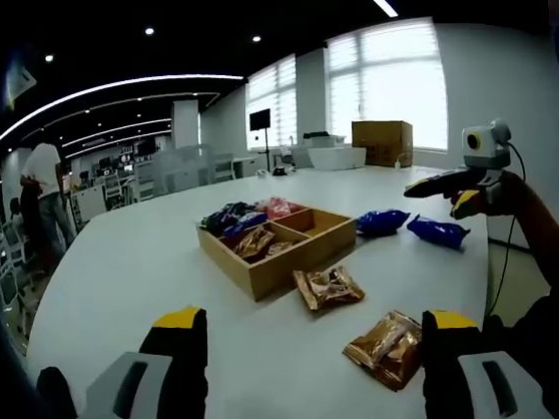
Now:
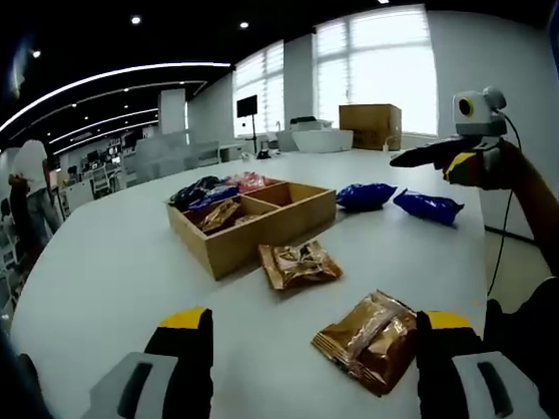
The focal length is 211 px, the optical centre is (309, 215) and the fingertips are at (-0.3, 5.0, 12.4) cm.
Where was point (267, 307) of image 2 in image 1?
[303, 324]
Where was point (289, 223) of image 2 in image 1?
[316, 249]
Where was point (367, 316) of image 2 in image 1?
[386, 330]
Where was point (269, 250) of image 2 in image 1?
[303, 275]
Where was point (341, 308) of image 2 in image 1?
[365, 324]
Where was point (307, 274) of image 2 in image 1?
[336, 296]
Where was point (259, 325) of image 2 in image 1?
[298, 339]
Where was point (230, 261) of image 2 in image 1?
[268, 284]
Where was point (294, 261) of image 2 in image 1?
[324, 285]
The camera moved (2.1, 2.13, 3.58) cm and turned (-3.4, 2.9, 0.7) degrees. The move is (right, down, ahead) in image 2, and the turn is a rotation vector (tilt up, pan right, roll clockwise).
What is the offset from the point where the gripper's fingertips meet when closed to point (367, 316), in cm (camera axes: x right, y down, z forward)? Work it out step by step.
In image 1: (386, 330)
Lens distortion: too large to triangulate
Depth: about 13.3 cm
Right of the camera: about 4.0 cm
Down from the camera: about 7.1 cm
Offset = (right, down, depth) - fingertips = (4.0, 7.1, 13.3) - (-0.3, 5.0, 12.4) = (4.3, 2.1, 0.9) cm
Between the fingers? no
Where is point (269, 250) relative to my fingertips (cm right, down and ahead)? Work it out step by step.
In image 1: (303, 275)
Lens distortion: small
Corrected for the turn = (303, 275) rotated by (3.4, -2.9, -0.7) degrees = (293, 262)
Disparity in x = 293 - 269 = 24 px
Pixels from centre = 293 - 309 = -16 px
Depth = (focal length * move right - pixels from centre * move ahead) / disparity = (211 * 2.1 - (-16) * 3.58) / 24 = (443.1 - (-57.28)) / 24 = 500.38 / 24 = 20.8 cm
Right of the camera = (x - centre x) * depth / focal length = (269 - 309) * 20.8 / 211 = -3.9 cm
Down from the camera = (y - centre y) * depth / focal length = (250 - 215) * 20.8 / 211 = 3.5 cm
Offset = (right, down, depth) - fingertips = (-3.9, 3.5, 20.8) - (-0.3, 5.0, 12.4) = (-3.6, -1.5, 8.4) cm
Between the fingers? no
